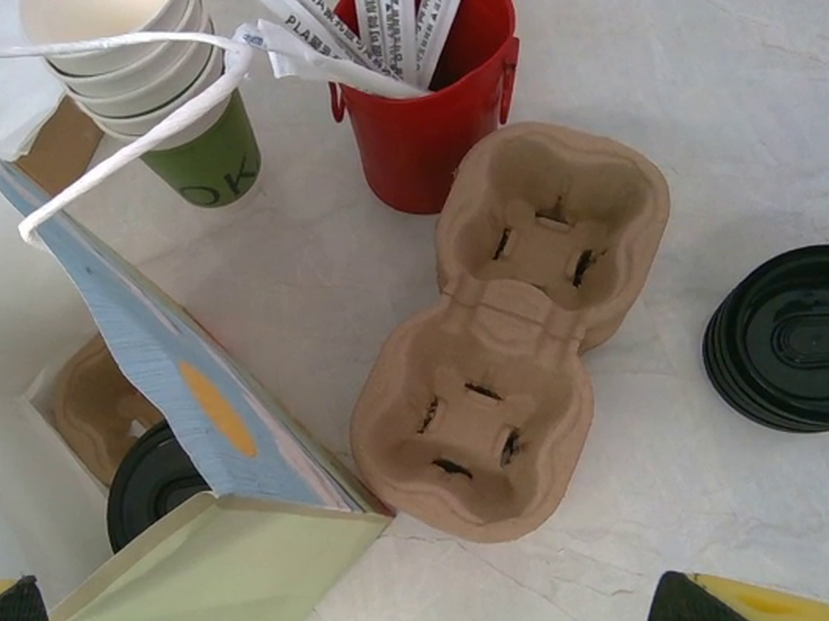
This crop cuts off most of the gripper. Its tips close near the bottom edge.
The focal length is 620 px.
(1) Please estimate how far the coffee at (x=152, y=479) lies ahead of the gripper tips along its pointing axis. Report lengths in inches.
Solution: 6.2 in
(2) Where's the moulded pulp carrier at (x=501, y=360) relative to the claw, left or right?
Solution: right
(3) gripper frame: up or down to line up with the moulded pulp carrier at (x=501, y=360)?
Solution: down
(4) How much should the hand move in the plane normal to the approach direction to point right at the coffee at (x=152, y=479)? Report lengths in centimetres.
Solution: left by 8.4 cm, down by 8.9 cm
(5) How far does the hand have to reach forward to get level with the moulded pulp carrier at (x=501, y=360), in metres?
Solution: 0.211 m
